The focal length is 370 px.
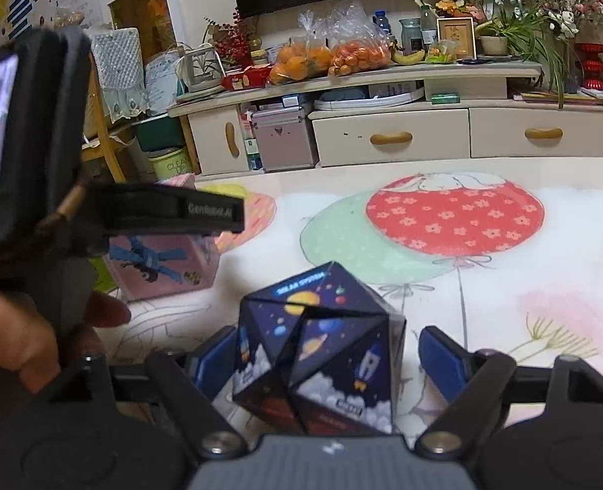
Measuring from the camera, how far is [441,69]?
3.446ft

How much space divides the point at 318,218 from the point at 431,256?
106 millimetres

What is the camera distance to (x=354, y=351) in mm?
100

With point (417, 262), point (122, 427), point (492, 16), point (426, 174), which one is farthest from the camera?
point (492, 16)

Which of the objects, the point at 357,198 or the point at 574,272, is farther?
the point at 357,198

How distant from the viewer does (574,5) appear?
0.85 m

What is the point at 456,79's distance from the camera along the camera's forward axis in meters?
1.08

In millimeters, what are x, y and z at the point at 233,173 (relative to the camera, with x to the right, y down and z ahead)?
(-282, -290, 1497)

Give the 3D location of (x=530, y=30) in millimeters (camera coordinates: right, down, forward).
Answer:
(790, -768, 967)

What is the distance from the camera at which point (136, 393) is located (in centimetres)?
8.4

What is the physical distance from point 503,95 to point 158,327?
125.3 cm

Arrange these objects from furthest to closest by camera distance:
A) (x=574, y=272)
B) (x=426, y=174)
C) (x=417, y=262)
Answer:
(x=426, y=174)
(x=417, y=262)
(x=574, y=272)

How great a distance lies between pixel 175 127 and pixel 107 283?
1.43 m

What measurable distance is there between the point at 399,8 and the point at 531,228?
4.483ft

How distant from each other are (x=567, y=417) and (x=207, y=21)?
1.83 metres

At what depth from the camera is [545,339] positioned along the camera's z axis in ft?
0.47

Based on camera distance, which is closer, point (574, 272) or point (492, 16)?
point (574, 272)

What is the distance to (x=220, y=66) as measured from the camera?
1.37 m

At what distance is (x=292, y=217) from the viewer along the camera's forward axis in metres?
0.31

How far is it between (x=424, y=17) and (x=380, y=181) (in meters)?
1.19

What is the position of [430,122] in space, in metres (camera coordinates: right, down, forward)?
(0.421, -0.407, 1.136)

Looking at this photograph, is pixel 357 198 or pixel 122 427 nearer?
pixel 122 427

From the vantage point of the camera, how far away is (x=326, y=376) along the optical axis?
0.320 ft
